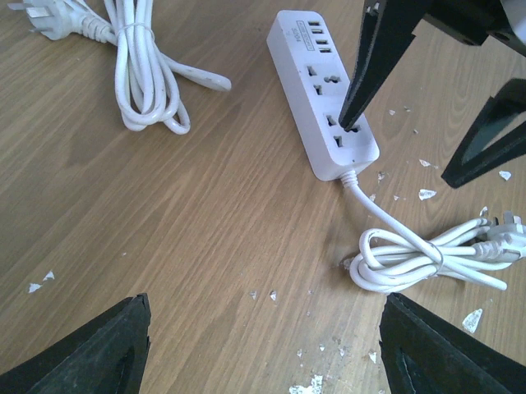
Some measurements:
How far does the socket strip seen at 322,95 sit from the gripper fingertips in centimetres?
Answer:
21.8cm
